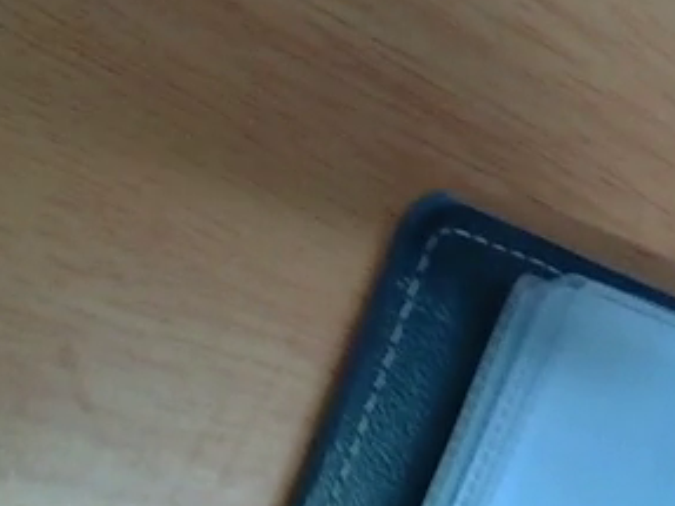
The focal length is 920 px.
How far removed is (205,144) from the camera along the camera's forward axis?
0.320 feet

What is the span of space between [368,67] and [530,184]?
2.8 centimetres

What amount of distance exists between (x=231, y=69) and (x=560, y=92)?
0.044 m

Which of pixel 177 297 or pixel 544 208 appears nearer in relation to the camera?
pixel 177 297

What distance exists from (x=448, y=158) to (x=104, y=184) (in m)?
0.040

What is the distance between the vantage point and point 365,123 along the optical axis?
0.105 metres

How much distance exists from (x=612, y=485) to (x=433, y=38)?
65mm

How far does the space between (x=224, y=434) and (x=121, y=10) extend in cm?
4.7

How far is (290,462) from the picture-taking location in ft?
0.366

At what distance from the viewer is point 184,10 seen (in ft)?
0.307

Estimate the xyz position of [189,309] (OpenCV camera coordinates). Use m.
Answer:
(-0.016, 0.006, 0.101)

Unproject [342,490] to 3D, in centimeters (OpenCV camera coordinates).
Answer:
(0.1, 3.0, 11.3)

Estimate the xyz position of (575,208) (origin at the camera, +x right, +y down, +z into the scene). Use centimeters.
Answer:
(3.2, -0.6, 12.3)

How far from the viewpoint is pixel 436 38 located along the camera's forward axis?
107 millimetres

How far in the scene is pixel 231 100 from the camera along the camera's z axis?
0.098 metres

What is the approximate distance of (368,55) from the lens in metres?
0.103

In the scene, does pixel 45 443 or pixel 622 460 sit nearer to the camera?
pixel 45 443

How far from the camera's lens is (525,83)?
114 millimetres

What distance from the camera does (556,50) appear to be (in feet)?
0.377
